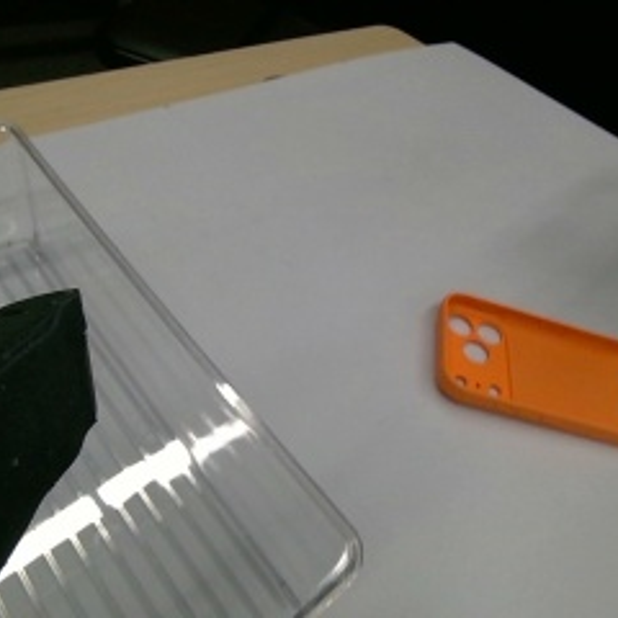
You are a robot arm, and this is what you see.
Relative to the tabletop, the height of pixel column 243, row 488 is 0.000 meters.
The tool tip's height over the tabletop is 0.159 meters.
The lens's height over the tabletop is 0.239 meters.
